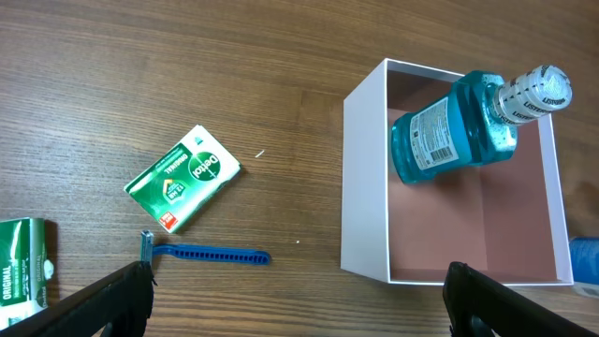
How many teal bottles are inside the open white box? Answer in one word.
One
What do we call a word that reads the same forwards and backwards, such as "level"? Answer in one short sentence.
It is called a palindrome.
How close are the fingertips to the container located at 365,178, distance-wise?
Approx. 19.5 cm
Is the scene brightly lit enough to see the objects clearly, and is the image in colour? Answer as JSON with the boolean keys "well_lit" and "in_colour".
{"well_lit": true, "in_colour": true}
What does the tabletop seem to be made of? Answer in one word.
Wood
